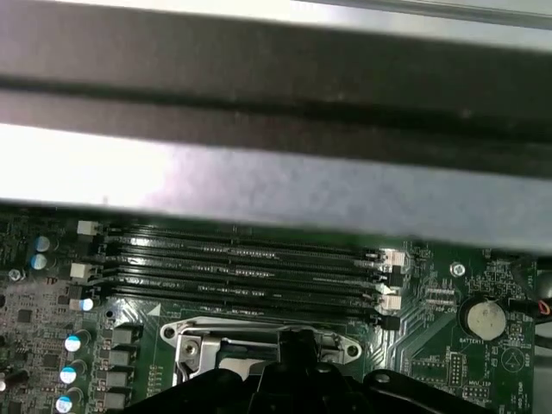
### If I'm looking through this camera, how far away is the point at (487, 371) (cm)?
about 17.6cm

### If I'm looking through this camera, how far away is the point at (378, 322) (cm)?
about 16.2cm

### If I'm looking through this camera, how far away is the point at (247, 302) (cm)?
about 17.5cm

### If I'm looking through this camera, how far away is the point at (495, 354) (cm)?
about 17.7cm

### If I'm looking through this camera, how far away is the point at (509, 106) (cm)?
about 3.0cm

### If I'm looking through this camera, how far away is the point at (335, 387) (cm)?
about 9.8cm

